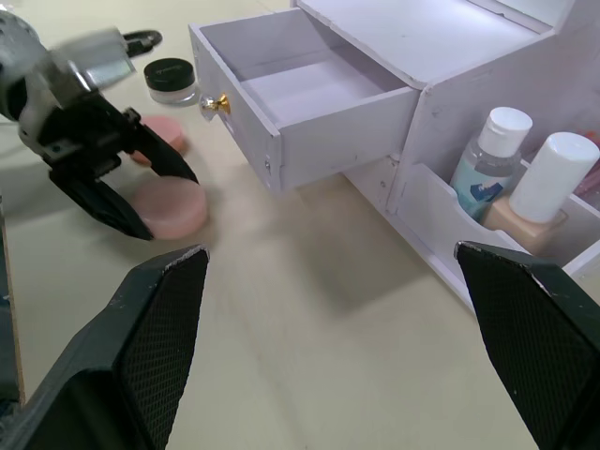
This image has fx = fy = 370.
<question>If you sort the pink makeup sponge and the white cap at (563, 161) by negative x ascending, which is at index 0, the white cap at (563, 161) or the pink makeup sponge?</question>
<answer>the white cap</answer>
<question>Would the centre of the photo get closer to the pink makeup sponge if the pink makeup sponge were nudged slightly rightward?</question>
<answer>yes</answer>
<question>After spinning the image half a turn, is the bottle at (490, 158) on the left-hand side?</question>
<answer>yes</answer>
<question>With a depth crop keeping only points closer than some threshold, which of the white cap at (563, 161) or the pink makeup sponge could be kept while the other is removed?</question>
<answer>the white cap</answer>
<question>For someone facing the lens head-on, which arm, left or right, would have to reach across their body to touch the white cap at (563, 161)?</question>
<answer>right</answer>
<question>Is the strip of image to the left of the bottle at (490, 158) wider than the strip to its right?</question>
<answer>yes</answer>
